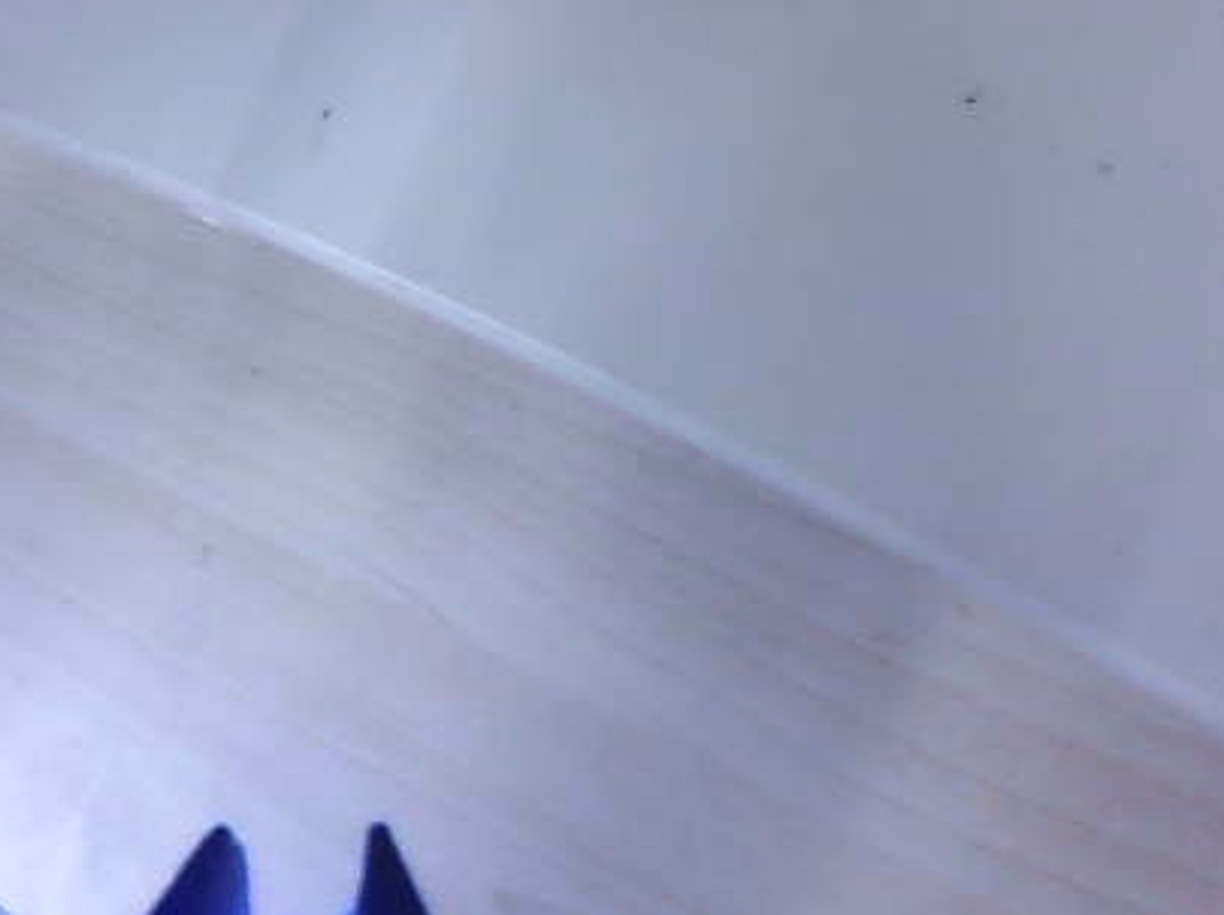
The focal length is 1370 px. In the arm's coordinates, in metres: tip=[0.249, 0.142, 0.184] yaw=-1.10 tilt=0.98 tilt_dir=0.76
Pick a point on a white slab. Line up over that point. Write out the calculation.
White slab: at (663, 104)
Where the gripper would land: (769, 850)
Gap right in the image ≈ 0.003 m
Gap up in the image ≈ 0.114 m
Image right, in the arm's axes = (cos(yaw), sin(yaw)) = (cos(-1.10), sin(-1.10)) = (0.454, -0.891)
Image up, in the arm's axes = (-sin(yaw), cos(yaw)) = (0.891, 0.454)
Move = gap right × image right + gap up × image up = 0.003 × (0.454, -0.891) + 0.114 × (0.891, 0.454) = (0.103, 0.049) m
Target = tip + move = (0.249, 0.142) + (0.103, 0.049) = (0.352, 0.191) m
Distance to move = √(0.103² + 0.049²) = 0.114 m
Lined up before moving (within 0.02 m)? 0.114 ≥ 0.02, so no
